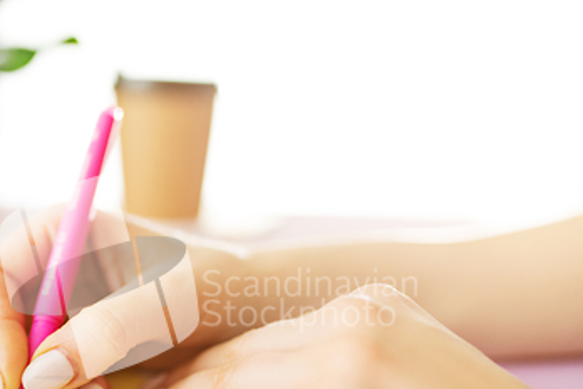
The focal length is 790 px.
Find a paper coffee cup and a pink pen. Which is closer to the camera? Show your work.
Paper coffee cup: at (165, 145), depth ≈ 59.8 cm
Pink pen: at (62, 265), depth ≈ 34.4 cm
Depths: 34.4 < 59.8
Closer: pink pen
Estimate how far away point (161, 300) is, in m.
0.34
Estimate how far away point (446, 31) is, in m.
0.85
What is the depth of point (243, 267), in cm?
38.8
